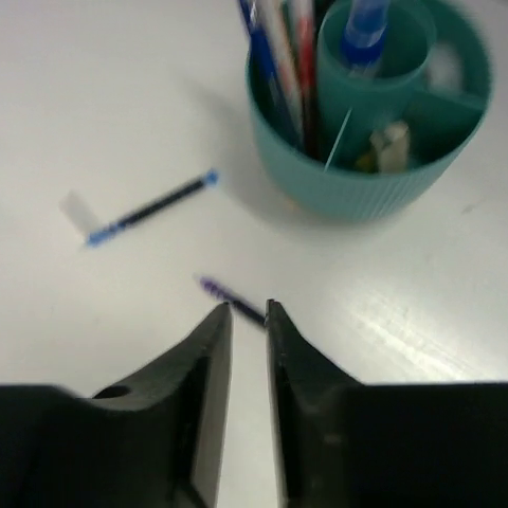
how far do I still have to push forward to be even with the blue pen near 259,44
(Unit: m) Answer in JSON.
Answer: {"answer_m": 0.178}
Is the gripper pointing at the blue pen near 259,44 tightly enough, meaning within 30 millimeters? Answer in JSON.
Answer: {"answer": true}
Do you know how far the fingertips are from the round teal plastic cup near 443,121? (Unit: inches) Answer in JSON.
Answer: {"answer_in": 7.2}
